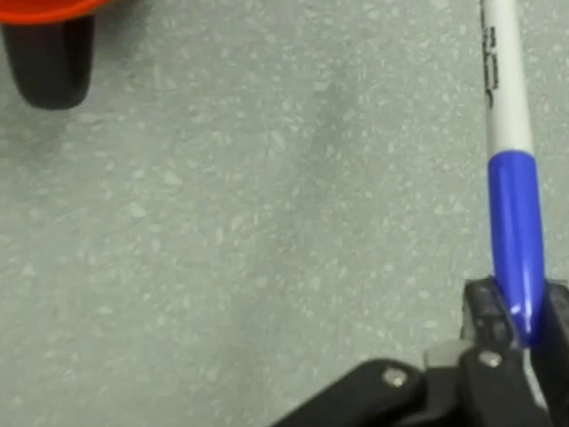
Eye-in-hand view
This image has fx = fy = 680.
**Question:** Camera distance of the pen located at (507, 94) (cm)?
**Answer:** 19.2 cm.

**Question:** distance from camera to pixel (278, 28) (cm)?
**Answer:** 30.0 cm.

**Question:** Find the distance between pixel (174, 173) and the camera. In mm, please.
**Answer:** 316 mm.

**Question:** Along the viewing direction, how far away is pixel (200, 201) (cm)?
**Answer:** 31.9 cm.

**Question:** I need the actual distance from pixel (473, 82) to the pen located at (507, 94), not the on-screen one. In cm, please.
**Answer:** 12.0 cm.

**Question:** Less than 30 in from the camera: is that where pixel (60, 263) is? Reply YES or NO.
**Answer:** YES.

